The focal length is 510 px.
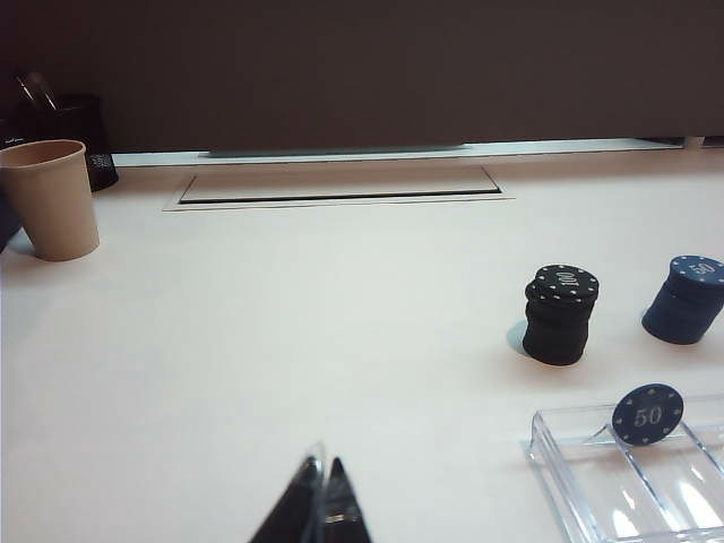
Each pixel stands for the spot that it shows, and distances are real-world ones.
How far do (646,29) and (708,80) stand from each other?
12.0 centimetres

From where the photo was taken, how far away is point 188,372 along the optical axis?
1.098 feet

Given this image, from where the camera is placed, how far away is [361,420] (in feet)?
0.982

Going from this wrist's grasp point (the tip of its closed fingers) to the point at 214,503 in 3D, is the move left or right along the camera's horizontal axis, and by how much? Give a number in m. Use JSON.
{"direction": "left", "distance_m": 0.068}

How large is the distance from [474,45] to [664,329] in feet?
1.375

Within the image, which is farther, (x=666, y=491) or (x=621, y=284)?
(x=621, y=284)

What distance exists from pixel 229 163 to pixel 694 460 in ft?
1.991

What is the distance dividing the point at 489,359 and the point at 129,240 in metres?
0.359

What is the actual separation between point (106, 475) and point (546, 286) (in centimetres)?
27.1

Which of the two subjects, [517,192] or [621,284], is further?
[517,192]

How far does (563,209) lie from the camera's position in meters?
0.554

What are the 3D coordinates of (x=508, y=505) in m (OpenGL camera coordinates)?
(0.067, -0.113, -0.252)

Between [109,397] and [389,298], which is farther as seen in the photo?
[389,298]

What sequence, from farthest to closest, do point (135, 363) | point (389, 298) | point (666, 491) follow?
point (389, 298) > point (135, 363) > point (666, 491)

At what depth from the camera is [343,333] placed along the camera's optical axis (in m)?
0.371

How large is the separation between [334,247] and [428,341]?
0.528 feet

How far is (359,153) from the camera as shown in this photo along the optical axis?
713mm

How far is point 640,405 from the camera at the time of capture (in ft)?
0.878

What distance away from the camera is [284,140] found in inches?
26.27

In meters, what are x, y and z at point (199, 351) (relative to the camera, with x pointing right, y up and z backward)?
(-0.118, -0.054, -0.353)

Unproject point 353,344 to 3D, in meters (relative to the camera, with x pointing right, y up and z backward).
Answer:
(-0.013, -0.050, -0.359)

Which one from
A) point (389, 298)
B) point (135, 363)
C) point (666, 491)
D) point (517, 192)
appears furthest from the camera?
point (517, 192)

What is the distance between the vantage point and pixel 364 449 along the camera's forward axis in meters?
0.281

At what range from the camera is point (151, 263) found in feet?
1.508

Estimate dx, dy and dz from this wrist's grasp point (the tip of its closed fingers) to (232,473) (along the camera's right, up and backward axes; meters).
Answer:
(-0.063, -0.066, -0.173)

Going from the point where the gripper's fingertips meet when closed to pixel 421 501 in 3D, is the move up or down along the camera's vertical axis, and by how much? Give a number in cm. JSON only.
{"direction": "down", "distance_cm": 7.5}

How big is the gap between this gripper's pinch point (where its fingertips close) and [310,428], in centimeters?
20.7
